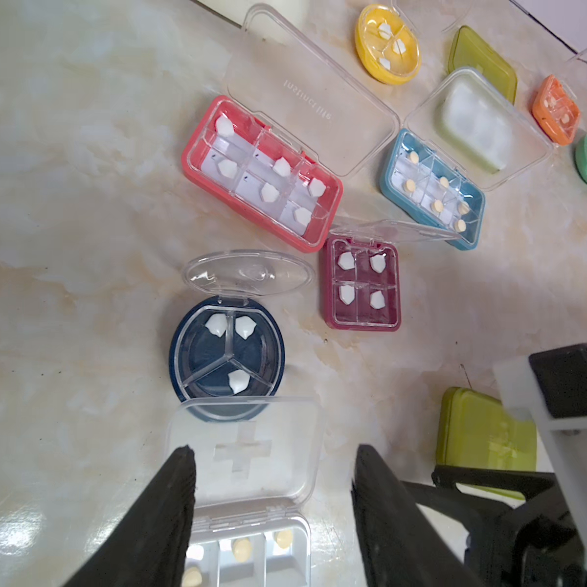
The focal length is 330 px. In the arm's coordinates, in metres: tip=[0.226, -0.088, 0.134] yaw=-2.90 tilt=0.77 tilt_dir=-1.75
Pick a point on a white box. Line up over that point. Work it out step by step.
White box: pixel (255, 533)
Spot straight below the gripper: (201, 417)
Error right in the picture ≈ 0.037 m
Error up in the picture ≈ -0.066 m
Picture right, in the arm's axes = (cos(yaw), sin(yaw)) = (cos(-2.90), sin(-2.90)) = (-0.971, -0.239)
Picture up, in the arm's axes = (-sin(yaw), cos(yaw)) = (0.239, -0.971)
Move = error right × picture right + error up × picture up = 0.037 × (-0.971, -0.239) + (-0.066) × (0.239, -0.971) = (-0.052, 0.055) m
New position = tip + move = (0.226, -0.088) + (-0.052, 0.055) = (0.174, -0.033) m
Length of the move = √((-0.052)² + 0.055²) = 0.076 m
Lined up before moving (within 0.02 m)? 0.076 ≥ 0.02, so no
